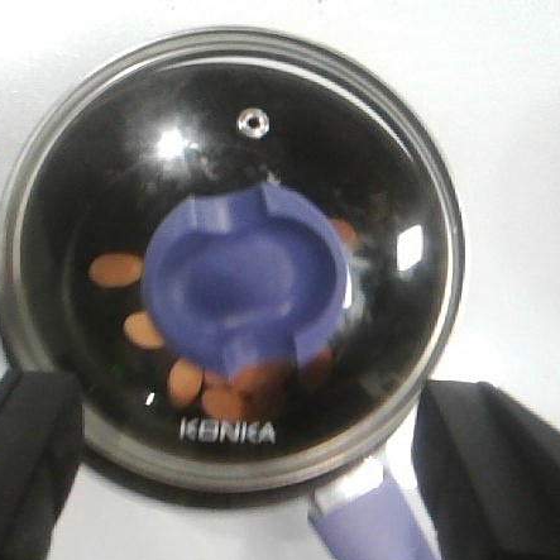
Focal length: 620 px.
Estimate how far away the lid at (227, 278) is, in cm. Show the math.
Real size: about 17.1 cm
Edge pixels: (203, 490), (256, 30)
Size in pixels = sqrt((256 - 203)^2 + (490 - 30)^2) = 463 px
Depth = focal length * real size / size in pixels = 620 * 17.1 / 463 = 22.9 cm
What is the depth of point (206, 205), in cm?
18.0
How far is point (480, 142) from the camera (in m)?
0.333
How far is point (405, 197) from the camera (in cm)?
22.7
